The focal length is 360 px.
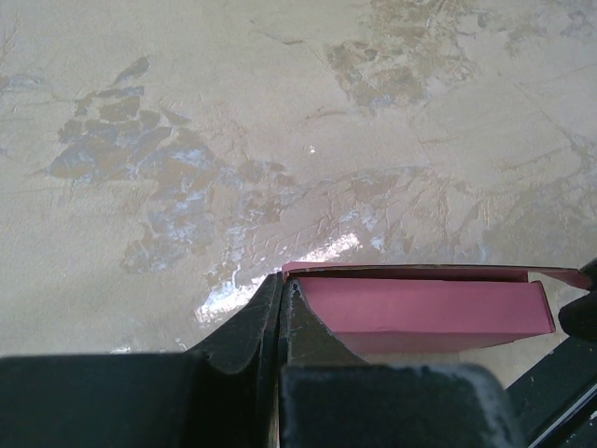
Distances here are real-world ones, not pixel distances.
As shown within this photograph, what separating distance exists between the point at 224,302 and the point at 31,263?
0.382 ft

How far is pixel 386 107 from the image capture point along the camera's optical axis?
30.4 centimetres

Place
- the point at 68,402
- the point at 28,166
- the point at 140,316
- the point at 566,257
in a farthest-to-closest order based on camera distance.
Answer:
the point at 566,257
the point at 28,166
the point at 140,316
the point at 68,402

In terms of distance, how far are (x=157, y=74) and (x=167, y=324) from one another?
0.623 ft

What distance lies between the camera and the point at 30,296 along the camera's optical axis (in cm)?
20.7

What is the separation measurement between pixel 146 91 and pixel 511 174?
0.298 metres

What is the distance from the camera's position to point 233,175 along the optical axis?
0.844 ft

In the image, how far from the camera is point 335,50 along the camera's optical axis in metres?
0.319

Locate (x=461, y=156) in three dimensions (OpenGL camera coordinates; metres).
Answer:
(0.129, 0.058, -0.298)

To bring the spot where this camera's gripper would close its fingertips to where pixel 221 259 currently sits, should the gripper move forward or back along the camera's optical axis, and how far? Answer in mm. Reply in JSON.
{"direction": "forward", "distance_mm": 86}

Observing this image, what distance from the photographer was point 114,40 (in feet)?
0.931

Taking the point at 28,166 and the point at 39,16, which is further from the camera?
the point at 39,16

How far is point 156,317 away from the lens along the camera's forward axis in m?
0.215

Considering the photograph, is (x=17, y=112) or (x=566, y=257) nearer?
(x=17, y=112)

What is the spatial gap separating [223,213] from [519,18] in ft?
1.243

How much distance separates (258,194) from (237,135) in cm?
5.1

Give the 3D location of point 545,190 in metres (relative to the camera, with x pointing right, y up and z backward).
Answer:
(0.201, 0.030, -0.300)

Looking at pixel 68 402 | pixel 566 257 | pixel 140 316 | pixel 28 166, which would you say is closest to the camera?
pixel 68 402

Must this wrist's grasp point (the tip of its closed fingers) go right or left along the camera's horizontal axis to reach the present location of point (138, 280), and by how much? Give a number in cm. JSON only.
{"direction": "left", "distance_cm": 9.3}

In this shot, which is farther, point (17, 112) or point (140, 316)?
point (17, 112)

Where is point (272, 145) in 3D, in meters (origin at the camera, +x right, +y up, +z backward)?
(-0.024, 0.061, -0.272)

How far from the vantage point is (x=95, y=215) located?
0.231 meters

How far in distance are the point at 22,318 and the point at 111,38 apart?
0.710ft

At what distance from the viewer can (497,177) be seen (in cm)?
29.6

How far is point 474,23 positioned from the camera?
36.5cm

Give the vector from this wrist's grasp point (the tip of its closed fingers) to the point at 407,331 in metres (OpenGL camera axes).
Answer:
(0.052, -0.020, -0.005)

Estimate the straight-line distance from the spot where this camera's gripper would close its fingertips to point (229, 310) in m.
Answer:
0.088
